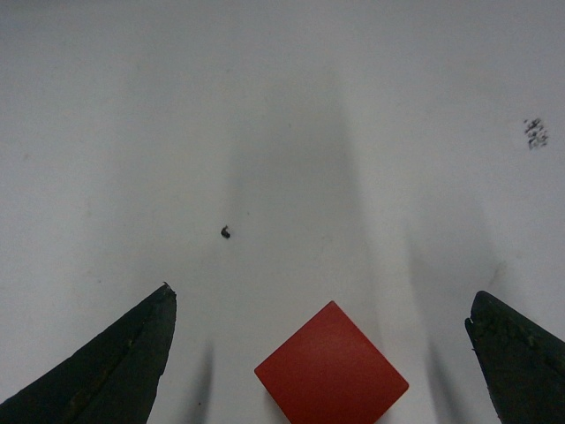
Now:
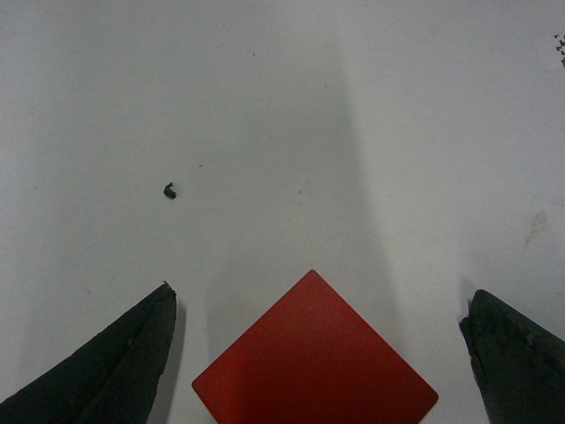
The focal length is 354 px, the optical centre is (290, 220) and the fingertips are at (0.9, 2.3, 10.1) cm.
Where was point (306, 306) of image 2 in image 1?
[327, 327]
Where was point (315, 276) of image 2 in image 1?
[334, 304]
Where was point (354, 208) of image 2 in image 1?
[362, 252]
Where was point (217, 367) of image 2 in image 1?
[269, 361]
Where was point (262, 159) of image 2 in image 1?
[294, 213]
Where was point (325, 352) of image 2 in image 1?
[339, 356]
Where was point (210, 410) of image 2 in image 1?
[267, 388]
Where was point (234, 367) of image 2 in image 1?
[280, 362]
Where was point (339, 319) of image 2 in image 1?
[349, 336]
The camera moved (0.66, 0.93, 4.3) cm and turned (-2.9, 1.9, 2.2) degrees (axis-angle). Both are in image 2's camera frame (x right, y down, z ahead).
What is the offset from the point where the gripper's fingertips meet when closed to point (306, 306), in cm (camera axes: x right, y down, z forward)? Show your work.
In image 1: (327, 327)
Lens distortion: small
Without the rotation = (327, 327) rotated by (2.9, -1.9, -2.2) degrees = (318, 306)
Disparity in x = 318 - 306 = 12 px
Pixels from centre = 318 - 290 = 28 px
Depth = (focal length * move right - pixels from centre * move ahead) / disparity = (354 * 0.66 - 28 * 4.3) / 12 = (233.64 - 120.4) / 12 = 113.24 / 12 = 9.4 cm
Right of the camera = (x - centre x) * depth / focal length = (306 - 290) * 9.4 / 354 = 0.4 cm
Down from the camera = (y - centre y) * depth / focal length = (306 - 220) * 9.4 / 354 = 2.3 cm
From the fingertips = (right, down, depth) - fingertips = (0.4, 2.3, 9.4) - (0.9, 2.3, 10.1) = (-0.5, 0.0, -0.7) cm
Would closing now pinch that exact spot? yes
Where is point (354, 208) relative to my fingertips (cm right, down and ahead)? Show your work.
In image 1: (362, 252)
Lens distortion: small
Without the rotation = (362, 252) rotated by (2.9, -1.9, -2.2) degrees = (350, 231)
Disparity in y = 231 - 208 = 23 px
Pixels from centre = 231 - 220 = 11 px
Depth = (focal length * move down - pixels from centre * move ahead) / disparity = (354 * 0.93 - 11 * 4.3) / 23 = (329.22 - 47.3) / 23 = 281.92 / 23 = 12.3 cm
Right of the camera = (x - centre x) * depth / focal length = (354 - 290) * 12.3 / 354 = 2.2 cm
Down from the camera = (y - centre y) * depth / focal length = (208 - 220) * 12.3 / 354 = -0.4 cm
From the fingertips = (right, down, depth) - fingertips = (2.2, -0.4, 12.3) - (0.9, 2.3, 10.1) = (1.3, -2.7, 2.2) cm
Would closing now pinch that exact spot? no
